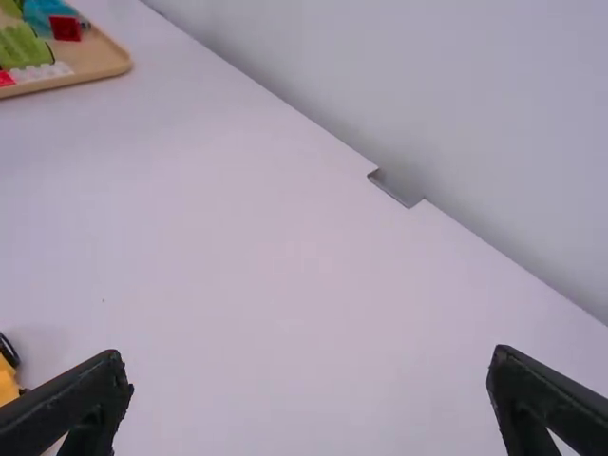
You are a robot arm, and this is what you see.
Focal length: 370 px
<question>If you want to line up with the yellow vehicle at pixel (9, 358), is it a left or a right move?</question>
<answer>Confirmed: left.</answer>
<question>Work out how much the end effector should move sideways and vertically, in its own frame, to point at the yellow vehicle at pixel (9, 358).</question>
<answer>It's 18.5 centimetres to the left and 9.8 centimetres down.</answer>
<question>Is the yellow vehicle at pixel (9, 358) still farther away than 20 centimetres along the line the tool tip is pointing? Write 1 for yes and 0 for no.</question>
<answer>0</answer>
